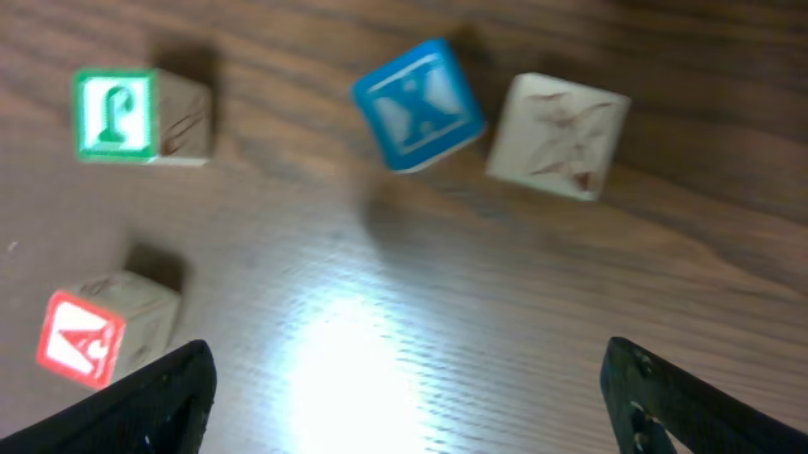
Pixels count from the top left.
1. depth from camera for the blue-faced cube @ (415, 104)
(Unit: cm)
About 12.0 cm.
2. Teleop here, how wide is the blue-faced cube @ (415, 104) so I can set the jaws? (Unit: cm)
About 3.1 cm.
